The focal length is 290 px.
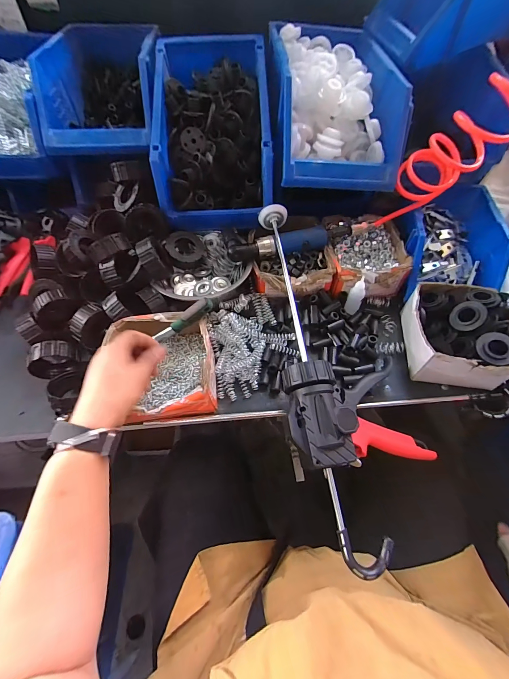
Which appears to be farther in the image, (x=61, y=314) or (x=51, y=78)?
(x=51, y=78)

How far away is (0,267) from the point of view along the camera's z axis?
53.5 cm

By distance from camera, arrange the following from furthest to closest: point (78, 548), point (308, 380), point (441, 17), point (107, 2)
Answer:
point (107, 2) > point (441, 17) > point (308, 380) > point (78, 548)

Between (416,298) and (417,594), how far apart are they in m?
0.416

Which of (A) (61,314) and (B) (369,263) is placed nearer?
(A) (61,314)

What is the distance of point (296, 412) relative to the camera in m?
0.347

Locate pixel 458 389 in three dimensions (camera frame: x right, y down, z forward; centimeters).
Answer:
(30.3, 7.5, 42.7)

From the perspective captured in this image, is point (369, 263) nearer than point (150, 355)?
No

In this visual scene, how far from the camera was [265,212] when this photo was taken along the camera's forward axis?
19.41 inches

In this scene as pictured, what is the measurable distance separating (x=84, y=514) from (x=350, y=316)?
0.459 metres

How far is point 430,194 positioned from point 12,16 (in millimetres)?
947

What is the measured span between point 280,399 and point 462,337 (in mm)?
280

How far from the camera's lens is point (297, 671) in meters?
0.203

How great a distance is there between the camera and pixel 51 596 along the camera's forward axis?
0.769 feet

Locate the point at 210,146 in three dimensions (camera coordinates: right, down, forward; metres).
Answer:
(-0.078, -0.344, 0.512)

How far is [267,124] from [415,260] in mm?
334

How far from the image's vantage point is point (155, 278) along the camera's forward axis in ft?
1.564

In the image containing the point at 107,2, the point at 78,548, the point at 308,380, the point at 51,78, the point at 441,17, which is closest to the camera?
the point at 78,548

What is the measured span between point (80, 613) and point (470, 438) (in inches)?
33.48

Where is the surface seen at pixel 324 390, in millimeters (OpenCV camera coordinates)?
(88, 64, 361)

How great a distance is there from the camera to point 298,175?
0.472 m

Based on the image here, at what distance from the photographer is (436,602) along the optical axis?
1.254ft

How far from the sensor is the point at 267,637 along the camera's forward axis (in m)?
0.239
